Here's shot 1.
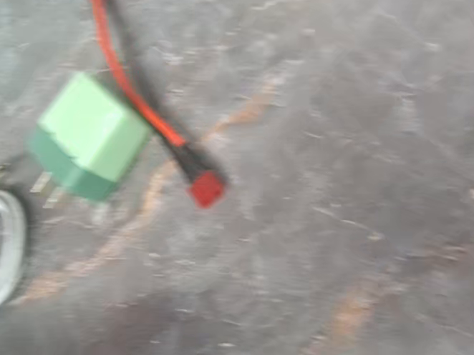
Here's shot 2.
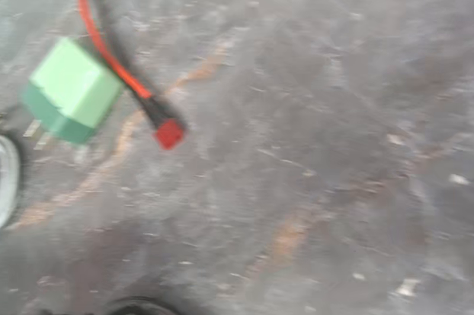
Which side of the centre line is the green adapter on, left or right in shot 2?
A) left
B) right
A) left

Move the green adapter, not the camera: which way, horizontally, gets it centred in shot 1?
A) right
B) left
A) right

